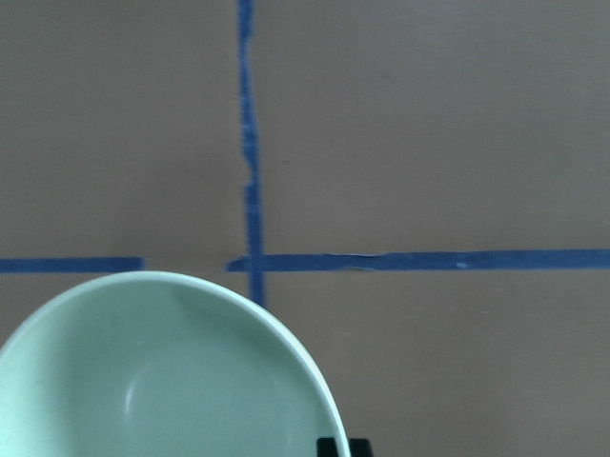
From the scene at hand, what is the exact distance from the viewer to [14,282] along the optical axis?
0.289m

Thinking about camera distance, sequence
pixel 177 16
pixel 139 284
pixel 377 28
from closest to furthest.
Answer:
pixel 139 284 < pixel 377 28 < pixel 177 16

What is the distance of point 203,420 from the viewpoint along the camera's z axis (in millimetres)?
190

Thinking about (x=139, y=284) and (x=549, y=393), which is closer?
(x=139, y=284)

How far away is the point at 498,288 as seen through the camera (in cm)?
22.8

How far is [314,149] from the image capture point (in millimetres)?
249

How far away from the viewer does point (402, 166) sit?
0.782 feet

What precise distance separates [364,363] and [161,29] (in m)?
0.232

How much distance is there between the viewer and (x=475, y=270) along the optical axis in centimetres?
23.0

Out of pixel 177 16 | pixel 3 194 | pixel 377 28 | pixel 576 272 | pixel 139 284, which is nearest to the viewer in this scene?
pixel 139 284

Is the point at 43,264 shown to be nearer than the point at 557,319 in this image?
No

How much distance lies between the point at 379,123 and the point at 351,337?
11.9 cm

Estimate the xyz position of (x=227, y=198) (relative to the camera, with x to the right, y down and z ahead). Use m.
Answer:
(-0.046, -0.017, 0.259)

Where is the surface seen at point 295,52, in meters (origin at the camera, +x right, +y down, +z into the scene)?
(-0.006, -0.100, 0.252)

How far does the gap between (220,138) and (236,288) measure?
8.9cm

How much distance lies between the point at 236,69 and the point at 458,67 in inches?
4.90

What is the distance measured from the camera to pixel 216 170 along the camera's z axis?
26.1cm

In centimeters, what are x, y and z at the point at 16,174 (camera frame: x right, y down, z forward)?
(-19.1, -3.5, 29.0)

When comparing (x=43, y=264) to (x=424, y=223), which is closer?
(x=424, y=223)

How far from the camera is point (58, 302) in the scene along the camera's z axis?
0.570ft

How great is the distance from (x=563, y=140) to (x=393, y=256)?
4.08 inches

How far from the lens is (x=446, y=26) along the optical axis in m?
0.235

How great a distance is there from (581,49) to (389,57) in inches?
3.76
